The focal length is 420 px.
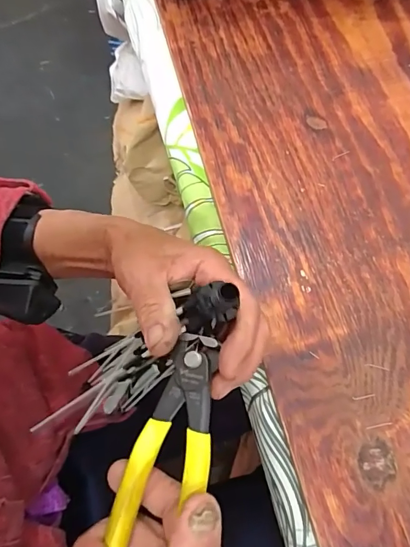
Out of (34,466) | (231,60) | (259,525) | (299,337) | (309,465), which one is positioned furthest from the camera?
(259,525)

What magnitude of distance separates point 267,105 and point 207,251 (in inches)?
8.39

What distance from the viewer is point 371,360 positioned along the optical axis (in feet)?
1.04

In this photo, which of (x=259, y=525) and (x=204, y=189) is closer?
(x=204, y=189)

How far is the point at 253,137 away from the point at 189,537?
32.5cm

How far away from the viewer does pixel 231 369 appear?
0.23 meters

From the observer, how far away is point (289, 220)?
1.184 feet

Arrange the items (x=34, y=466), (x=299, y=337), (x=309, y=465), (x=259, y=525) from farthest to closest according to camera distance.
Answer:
(x=259, y=525)
(x=34, y=466)
(x=299, y=337)
(x=309, y=465)

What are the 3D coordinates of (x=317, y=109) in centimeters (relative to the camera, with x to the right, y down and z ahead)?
(11.7, -16.8, 40.5)

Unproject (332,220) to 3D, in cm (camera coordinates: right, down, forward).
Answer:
(11.7, -4.9, 36.0)

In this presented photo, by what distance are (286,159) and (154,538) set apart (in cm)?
30.9

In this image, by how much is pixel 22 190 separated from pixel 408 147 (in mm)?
357

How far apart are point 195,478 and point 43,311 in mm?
190

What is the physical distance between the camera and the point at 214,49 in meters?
0.44

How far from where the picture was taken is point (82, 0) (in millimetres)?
1566

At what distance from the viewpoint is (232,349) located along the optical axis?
0.23m

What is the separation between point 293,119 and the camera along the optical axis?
0.40 meters

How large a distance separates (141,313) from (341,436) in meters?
0.17

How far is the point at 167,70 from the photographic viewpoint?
1.519 ft

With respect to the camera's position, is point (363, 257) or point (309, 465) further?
point (363, 257)

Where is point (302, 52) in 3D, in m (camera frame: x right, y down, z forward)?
(0.108, -0.240, 0.432)

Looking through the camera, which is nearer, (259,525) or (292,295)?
(292,295)

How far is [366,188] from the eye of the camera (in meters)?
0.37
